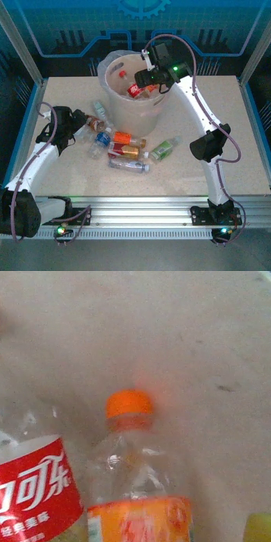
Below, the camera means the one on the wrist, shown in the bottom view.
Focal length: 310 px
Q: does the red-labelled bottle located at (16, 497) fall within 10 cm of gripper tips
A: yes
